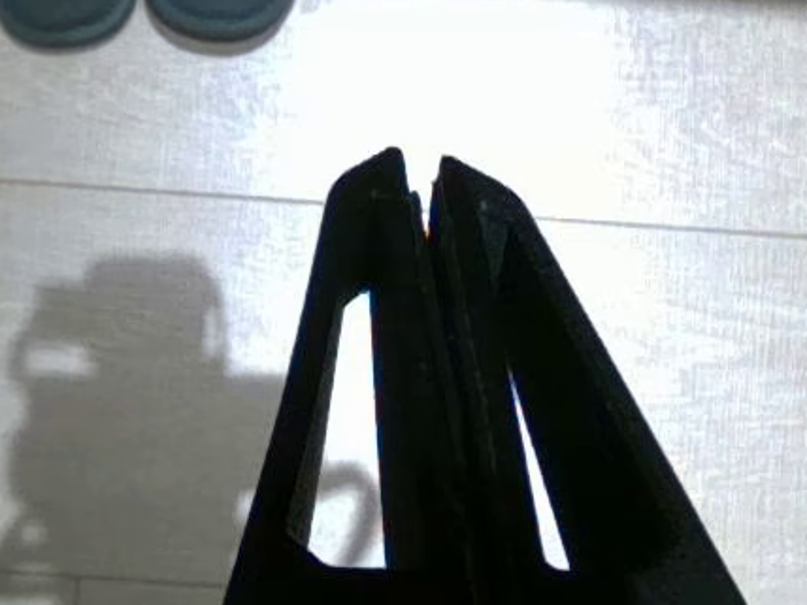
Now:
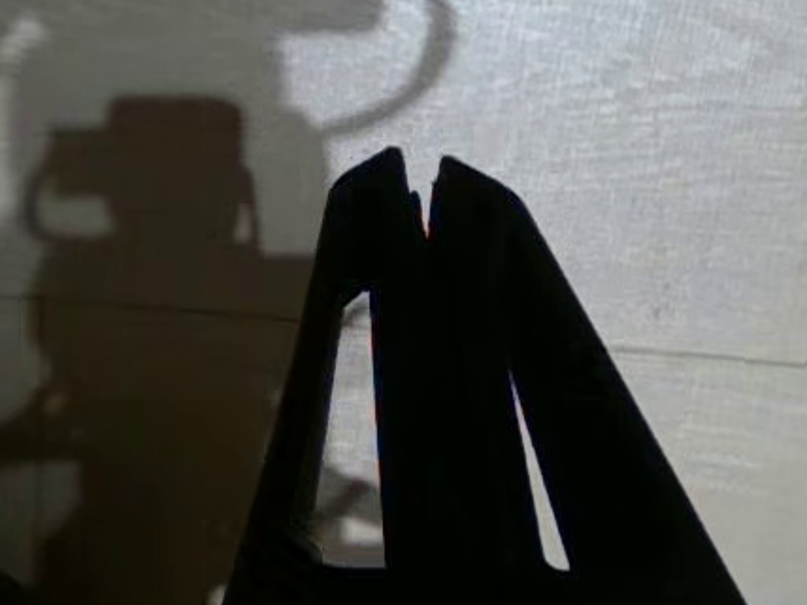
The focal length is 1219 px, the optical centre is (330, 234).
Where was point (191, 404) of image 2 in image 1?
out of view
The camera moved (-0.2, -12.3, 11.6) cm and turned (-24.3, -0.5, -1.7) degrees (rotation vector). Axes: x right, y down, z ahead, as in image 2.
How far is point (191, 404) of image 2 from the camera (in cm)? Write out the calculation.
Same point in image 1: out of view, so can't triangulate
Estimated depth ≈ 51.6 cm
